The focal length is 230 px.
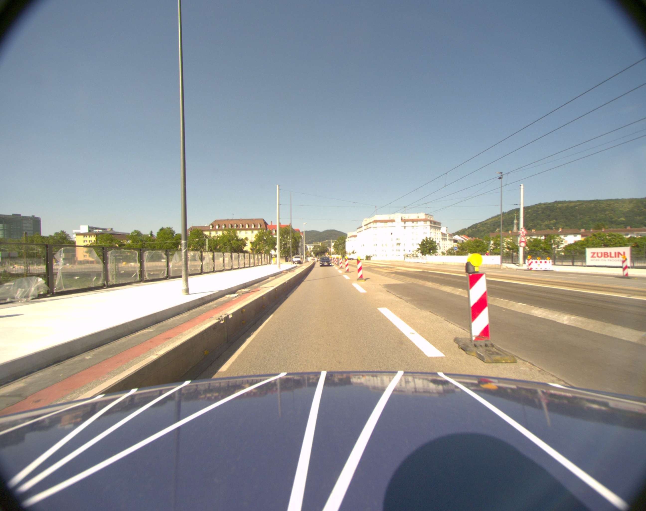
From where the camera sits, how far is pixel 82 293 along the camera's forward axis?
29.8 feet

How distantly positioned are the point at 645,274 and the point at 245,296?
27.5 meters

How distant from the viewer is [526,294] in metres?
7.95

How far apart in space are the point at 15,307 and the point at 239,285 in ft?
23.6

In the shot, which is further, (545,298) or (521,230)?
(521,230)

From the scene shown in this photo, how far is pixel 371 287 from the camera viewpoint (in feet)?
37.8

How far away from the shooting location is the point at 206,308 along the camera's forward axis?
8295mm

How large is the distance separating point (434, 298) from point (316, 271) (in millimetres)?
16166

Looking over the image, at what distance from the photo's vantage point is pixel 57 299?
8035 mm

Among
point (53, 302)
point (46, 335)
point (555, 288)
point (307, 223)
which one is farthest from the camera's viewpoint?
point (307, 223)

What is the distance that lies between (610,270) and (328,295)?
27490 mm

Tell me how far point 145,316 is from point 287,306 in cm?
394

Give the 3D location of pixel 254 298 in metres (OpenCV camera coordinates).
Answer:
(-2.89, 1.67, 9.32)

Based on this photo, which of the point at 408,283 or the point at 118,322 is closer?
the point at 118,322

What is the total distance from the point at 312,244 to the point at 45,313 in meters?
65.1

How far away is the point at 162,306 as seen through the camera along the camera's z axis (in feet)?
23.8

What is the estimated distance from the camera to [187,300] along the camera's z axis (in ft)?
26.7

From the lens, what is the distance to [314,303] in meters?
8.02

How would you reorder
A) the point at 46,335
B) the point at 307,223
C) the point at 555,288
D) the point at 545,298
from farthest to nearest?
the point at 307,223, the point at 555,288, the point at 545,298, the point at 46,335

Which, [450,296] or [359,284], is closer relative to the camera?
[450,296]

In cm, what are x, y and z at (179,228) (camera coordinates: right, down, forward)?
(-528, -108, 828)

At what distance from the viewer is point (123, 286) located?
11.0 meters

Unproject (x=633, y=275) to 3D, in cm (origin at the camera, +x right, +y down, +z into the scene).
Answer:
(2259, 128, 1656)
